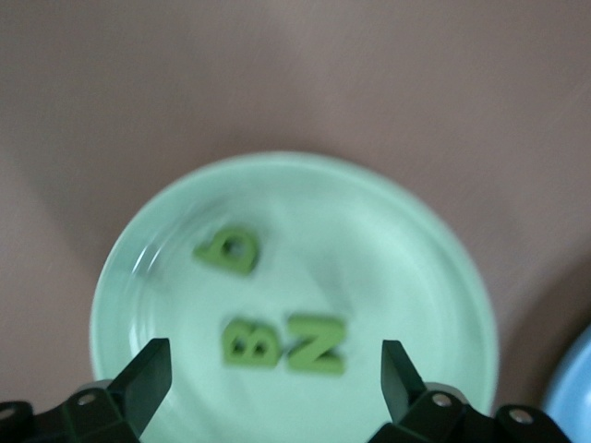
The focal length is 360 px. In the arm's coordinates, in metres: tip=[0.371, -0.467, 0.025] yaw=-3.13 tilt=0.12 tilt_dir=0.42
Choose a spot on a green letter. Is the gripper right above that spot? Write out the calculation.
Green letter: at (320, 332)
Where the gripper would land: (285, 334)
Gap right in the image ~ 0.019 m
Gap up in the image ~ 0.005 m
Image right, in the arm's axes = (cos(yaw), sin(yaw)) = (cos(-3.13), sin(-3.13)) = (-1.000, -0.012)
Image up, in the arm's axes = (-sin(yaw), cos(yaw)) = (0.012, -1.000)
Move = gap right * image right + gap up * image up = 0.019 * (-1.000, -0.012) + 0.005 * (0.012, -1.000) = (-0.019, -0.005) m
Target = tip + move = (0.371, -0.467) + (-0.019, -0.005) = (0.352, -0.472) m
Distance to move = sqrt((-0.019)**2 + (-0.005)**2) = 0.01965 m
Lined up (within 0.02 m)? 0.01965 < 0.02, so yes
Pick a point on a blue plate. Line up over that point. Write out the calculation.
Blue plate: at (567, 405)
Where the gripper would land: (285, 334)
Gap right in the image ~ 0.137 m
Gap up in the image ~ -0.028 m
Image right, in the arm's axes = (cos(yaw), sin(yaw)) = (cos(-3.13), sin(-3.13)) = (-1.000, -0.012)
Image up, in the arm's axes = (-sin(yaw), cos(yaw)) = (0.012, -1.000)
Move = gap right * image right + gap up * image up = 0.137 * (-1.000, -0.012) + (-0.028) * (0.012, -1.000) = (-0.137, 0.026) m
Target = tip + move = (0.371, -0.467) + (-0.137, 0.026) = (0.234, -0.441) m
Distance to move = sqrt((-0.137)**2 + 0.026**2) = 0.139 m
Lined up before the move (within 0.02 m)? 0.139 >= 0.02, so no
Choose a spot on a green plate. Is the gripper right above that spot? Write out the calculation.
Green plate: at (354, 254)
Where the gripper would land: (285, 334)
Gap right in the image ~ 0.037 m
Gap up in the image ~ 0.044 m
Image right, in the arm's axes = (cos(yaw), sin(yaw)) = (cos(-3.13), sin(-3.13)) = (-1.000, -0.012)
Image up, in the arm's axes = (-sin(yaw), cos(yaw)) = (0.012, -1.000)
Move = gap right * image right + gap up * image up = 0.037 * (-1.000, -0.012) + 0.044 * (0.012, -1.000) = (-0.036, -0.044) m
Target = tip + move = (0.371, -0.467) + (-0.036, -0.044) = (0.335, -0.511) m
Distance to move = sqrt((-0.036)**2 + (-0.044)**2) = 0.057 m
Lined up (within 0.02 m)? 0.057 >= 0.02, so no
